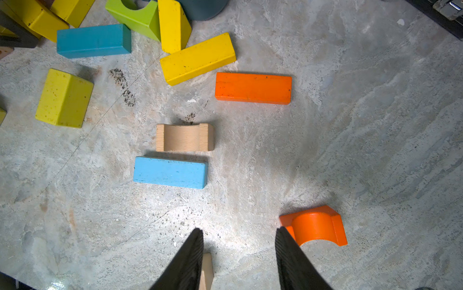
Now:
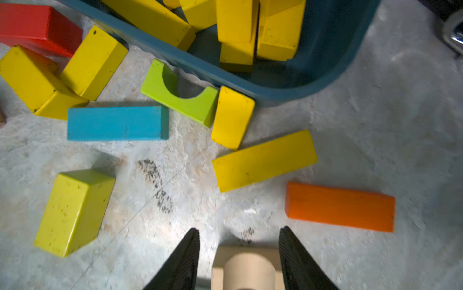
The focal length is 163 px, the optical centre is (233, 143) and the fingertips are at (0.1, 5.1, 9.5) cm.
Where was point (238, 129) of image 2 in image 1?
[176, 33]
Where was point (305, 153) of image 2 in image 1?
[226, 49]
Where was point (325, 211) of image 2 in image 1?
[241, 89]
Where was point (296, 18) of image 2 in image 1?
out of view
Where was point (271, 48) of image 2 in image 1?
out of view
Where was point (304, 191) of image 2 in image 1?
[225, 76]
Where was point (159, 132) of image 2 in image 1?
[121, 42]
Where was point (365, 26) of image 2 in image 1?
out of view
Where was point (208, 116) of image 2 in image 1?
[153, 22]
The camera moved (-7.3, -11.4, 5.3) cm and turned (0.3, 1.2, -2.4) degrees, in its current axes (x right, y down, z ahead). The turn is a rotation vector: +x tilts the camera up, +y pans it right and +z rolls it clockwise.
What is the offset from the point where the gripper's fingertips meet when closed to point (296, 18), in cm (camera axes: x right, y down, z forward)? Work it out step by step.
Match in image 1: out of view, so can't triangulate
Depth ≈ 13.5 cm
Right of the camera ≈ 5.2 cm
Down from the camera ≈ -9.7 cm
Offset = (right, down, depth) − fingertips = (5.2, -9.7, 13.5) − (0.1, 5.1, 9.5) = (5.1, -14.8, 4.0) cm
Would closing now pinch that exact spot? no
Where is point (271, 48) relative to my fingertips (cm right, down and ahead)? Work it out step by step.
Match in image 1: out of view, so can't triangulate
Depth ≈ 13.9 cm
Right of the camera ≈ 3.2 cm
Down from the camera ≈ -7.6 cm
Offset = (right, down, depth) − fingertips = (3.2, -7.6, 13.9) − (0.1, 5.1, 9.5) = (3.1, -12.7, 4.4) cm
Would closing now pinch that exact spot? no
